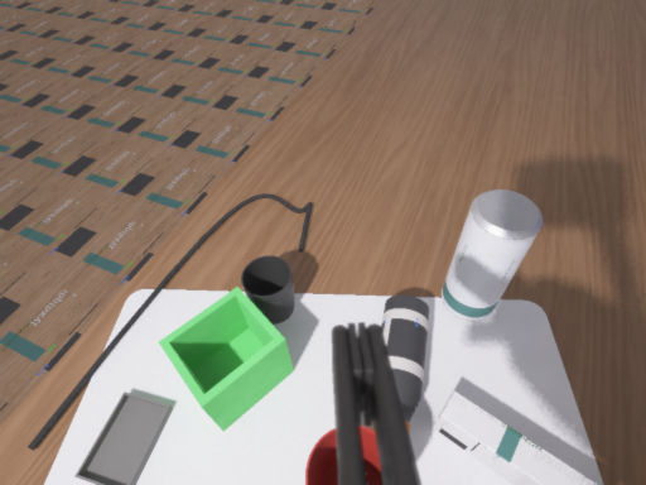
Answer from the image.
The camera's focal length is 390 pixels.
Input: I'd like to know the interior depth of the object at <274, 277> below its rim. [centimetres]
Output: roughly 5.5 centimeters
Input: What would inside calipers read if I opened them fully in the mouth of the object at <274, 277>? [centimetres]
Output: roughly 4.5 centimeters
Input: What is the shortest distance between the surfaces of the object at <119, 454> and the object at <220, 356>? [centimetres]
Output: roughly 2.3 centimeters
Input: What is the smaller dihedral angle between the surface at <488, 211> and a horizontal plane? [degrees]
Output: roughly 0°
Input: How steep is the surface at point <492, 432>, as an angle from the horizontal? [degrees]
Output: roughly 0°
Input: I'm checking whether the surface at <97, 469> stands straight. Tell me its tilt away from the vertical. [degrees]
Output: roughly 90°
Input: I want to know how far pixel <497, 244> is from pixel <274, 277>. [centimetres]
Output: roughly 21.7 centimeters
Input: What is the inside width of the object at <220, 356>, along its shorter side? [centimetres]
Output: roughly 5.6 centimeters
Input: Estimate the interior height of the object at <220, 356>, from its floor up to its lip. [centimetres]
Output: roughly 6.1 centimeters
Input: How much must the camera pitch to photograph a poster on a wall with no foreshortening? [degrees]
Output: roughly 50°
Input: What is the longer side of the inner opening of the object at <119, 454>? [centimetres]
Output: roughly 6.5 centimeters
